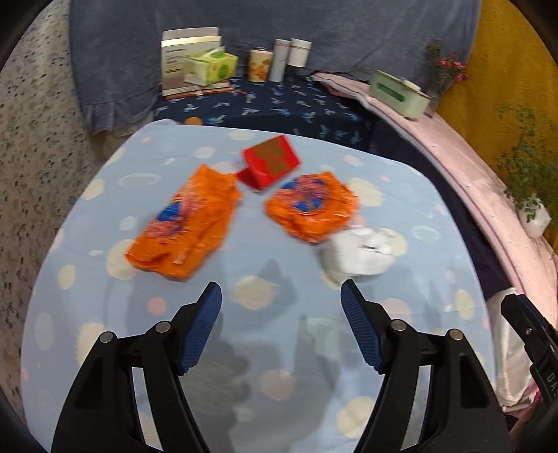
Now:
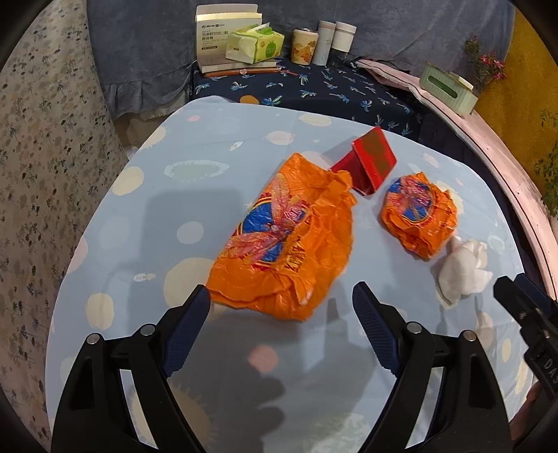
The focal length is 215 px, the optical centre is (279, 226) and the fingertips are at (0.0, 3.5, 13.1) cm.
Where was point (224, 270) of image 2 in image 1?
[140, 244]
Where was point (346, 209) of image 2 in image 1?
[229, 202]
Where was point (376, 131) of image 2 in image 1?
[277, 139]
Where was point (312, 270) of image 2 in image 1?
[189, 243]
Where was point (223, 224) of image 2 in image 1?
[148, 217]
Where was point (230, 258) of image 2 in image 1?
[146, 238]
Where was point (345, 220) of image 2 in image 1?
[228, 210]
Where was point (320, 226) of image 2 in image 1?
[208, 215]
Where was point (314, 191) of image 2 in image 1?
[209, 191]
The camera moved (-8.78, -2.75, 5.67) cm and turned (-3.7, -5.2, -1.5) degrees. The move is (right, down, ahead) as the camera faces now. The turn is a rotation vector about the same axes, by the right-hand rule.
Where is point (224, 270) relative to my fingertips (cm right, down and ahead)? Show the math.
Match in image 1: (140, 244)
Lens distortion: too large to triangulate
Estimated depth ≈ 14.2 cm
Right of the camera ≈ -3.8 cm
Down from the camera ≈ 3.0 cm
From the fingertips = (right, down, depth) − fingertips = (-3.8, 3.0, 14.2) − (0.0, 3.5, 13.1) = (-3.8, -0.5, 1.1) cm
Would closing now pinch that exact spot? maybe
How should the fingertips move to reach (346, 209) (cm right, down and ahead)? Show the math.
Match in image 1: (229, 202)
Lens distortion: small
With the camera's turn undone = (229, 202) rotated by (3.7, 5.2, 1.5) degrees = (250, 187)
Disparity in x = 250 − 346 = -96 px
Pixels from centre = 250 − 279 = -29 px
Depth = (focal length × move right − pixels from centre × move ahead) / disparity = (215 × (-8.78) − (-29) × 5.67) / (-96) = (-1887.7 − (-164.43)) / (-96) = -1723.27 / (-96) = 18.0 cm
Right of the camera ≈ 5.8 cm
Down from the camera ≈ -1.4 cm
From the fingertips = (right, down, depth) − fingertips = (5.8, -1.4, 18.0) − (0.0, 3.5, 13.1) = (5.8, -4.9, 4.9) cm
Would closing now pinch that exact spot? no
